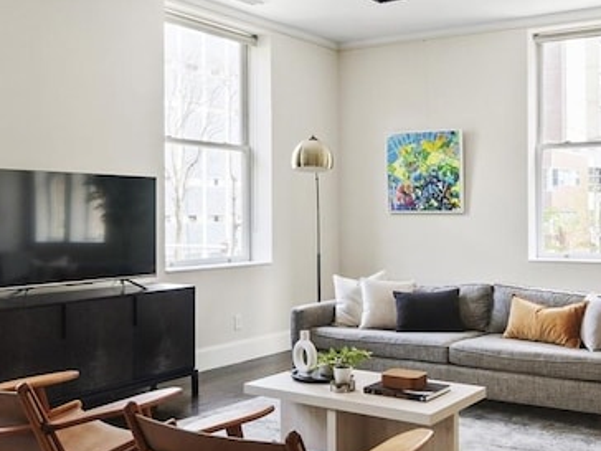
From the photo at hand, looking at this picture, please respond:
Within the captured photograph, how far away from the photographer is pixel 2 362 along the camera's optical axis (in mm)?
4295

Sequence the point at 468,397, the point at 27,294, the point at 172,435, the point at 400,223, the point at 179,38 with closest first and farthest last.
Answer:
the point at 172,435 → the point at 468,397 → the point at 27,294 → the point at 179,38 → the point at 400,223

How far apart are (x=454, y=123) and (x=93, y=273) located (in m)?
3.76

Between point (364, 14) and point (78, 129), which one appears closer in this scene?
point (78, 129)

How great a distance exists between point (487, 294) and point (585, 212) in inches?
72.7

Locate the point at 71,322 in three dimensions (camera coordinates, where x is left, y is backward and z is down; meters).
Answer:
(1.35, -4.68, 0.58)

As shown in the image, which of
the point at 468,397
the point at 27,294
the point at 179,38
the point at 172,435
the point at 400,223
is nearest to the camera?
the point at 172,435

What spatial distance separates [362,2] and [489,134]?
1692 millimetres

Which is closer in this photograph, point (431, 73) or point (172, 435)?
point (172, 435)

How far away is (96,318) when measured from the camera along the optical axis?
485 cm

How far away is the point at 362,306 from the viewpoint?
5.63 meters

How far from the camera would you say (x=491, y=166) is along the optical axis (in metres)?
7.11

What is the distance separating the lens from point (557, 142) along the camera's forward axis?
6.90 m

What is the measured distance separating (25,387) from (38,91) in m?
3.13

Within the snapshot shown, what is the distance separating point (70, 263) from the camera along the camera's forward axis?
497 centimetres

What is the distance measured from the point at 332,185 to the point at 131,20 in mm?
2831

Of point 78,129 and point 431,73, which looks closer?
point 78,129

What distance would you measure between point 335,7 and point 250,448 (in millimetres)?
5257

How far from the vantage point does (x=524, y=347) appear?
184 inches

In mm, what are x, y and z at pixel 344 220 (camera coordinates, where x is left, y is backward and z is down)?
(-449, -7975, -47)

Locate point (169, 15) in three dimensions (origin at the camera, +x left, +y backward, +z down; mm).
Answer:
(1017, -6301, -1630)

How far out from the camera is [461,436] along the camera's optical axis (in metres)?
4.26

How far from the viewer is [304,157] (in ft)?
19.6
